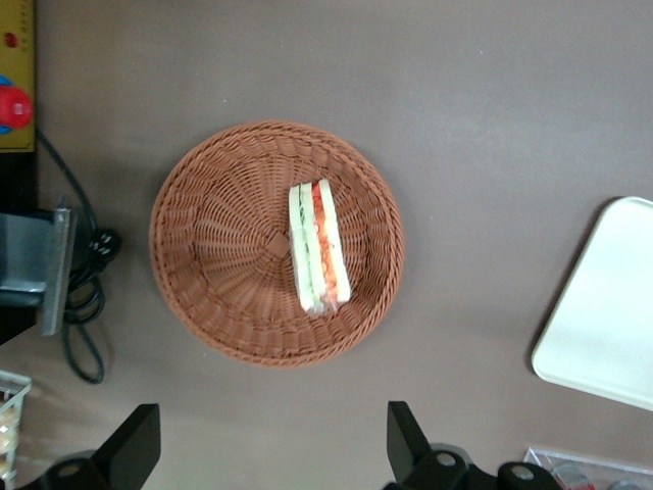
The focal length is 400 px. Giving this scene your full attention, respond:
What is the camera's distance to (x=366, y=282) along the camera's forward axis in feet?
1.614

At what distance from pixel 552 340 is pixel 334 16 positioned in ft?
1.615

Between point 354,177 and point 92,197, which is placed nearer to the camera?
point 354,177

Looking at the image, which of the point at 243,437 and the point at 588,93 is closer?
the point at 588,93

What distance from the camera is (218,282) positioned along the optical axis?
19.67 inches

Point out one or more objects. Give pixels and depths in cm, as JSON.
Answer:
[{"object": "sandwich", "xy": [319, 248], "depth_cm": 40.8}, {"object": "round reddish-brown wicker basket", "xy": [204, 256], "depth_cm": 49.1}, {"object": "beige tray", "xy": [612, 305], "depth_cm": 52.0}]

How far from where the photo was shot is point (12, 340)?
53.2 centimetres

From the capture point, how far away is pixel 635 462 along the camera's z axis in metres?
0.578

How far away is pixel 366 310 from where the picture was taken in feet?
1.568

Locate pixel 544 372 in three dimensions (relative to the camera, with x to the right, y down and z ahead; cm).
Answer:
(29.7, 16.8, 54.3)

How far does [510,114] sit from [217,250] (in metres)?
0.387

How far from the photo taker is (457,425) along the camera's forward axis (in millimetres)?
564

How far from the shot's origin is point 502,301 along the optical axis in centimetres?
52.1

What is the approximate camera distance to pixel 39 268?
16.78 inches

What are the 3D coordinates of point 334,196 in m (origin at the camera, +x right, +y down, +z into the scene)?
(0.006, -0.065, 0.479)

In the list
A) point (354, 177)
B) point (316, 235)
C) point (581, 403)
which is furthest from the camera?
point (581, 403)

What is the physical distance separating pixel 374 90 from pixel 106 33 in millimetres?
307

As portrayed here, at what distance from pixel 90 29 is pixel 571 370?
2.414ft
